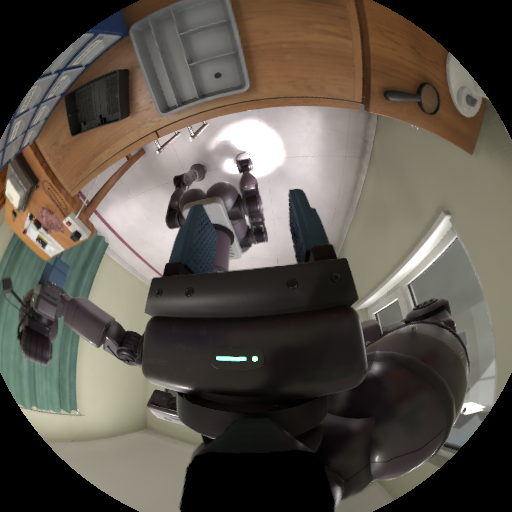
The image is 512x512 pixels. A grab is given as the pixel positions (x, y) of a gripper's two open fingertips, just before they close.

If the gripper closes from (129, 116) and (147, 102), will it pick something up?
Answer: No

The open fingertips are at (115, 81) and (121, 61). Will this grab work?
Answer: Yes

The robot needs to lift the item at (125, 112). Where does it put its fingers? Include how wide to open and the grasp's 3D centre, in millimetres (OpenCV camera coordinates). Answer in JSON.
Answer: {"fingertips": [[115, 83], [138, 89]], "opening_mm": 60, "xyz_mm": [-229, -300, 120]}

